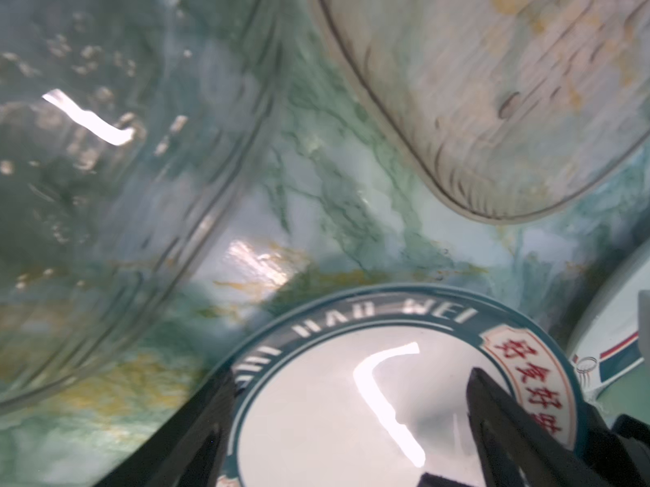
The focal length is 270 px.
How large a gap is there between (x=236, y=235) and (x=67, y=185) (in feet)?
0.125

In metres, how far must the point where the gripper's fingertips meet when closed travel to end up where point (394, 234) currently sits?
0.052

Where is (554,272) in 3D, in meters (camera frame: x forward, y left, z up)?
(0.148, -0.134, -0.016)

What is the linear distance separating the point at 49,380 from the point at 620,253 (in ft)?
0.931

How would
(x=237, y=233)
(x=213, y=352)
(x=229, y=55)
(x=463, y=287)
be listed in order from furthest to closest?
(x=463, y=287), (x=213, y=352), (x=237, y=233), (x=229, y=55)

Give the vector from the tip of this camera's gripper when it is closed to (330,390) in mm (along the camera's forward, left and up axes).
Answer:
(23, 5, -13)

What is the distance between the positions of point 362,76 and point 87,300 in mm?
95

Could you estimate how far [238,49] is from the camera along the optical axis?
0.062 m

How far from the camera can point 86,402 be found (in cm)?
10.1

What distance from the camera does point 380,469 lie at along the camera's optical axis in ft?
0.524

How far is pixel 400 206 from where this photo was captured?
9.5cm

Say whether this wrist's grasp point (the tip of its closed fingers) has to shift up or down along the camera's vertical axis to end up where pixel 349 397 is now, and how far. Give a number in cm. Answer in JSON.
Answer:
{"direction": "down", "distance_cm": 1.9}

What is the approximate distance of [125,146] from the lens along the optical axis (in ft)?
0.218

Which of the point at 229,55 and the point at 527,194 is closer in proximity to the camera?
the point at 229,55

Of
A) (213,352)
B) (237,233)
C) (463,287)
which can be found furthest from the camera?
(463,287)

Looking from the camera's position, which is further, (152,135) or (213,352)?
(213,352)

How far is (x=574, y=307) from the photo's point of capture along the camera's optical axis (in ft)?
0.581

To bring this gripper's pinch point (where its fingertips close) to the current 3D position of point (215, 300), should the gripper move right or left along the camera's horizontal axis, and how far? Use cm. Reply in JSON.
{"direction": "left", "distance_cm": 4.3}

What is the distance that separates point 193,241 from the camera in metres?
0.082

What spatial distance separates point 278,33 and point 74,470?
15.6 centimetres

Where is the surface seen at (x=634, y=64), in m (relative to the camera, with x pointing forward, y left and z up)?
(0.091, -0.121, 0.065)

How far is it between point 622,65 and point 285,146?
0.130m

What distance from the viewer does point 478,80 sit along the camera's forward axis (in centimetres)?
7.7

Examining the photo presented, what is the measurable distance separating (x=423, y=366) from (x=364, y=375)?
2.8 centimetres

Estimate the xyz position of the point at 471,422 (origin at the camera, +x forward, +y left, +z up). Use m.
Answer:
(0.090, -0.049, -0.055)

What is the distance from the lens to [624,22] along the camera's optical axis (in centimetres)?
8.0
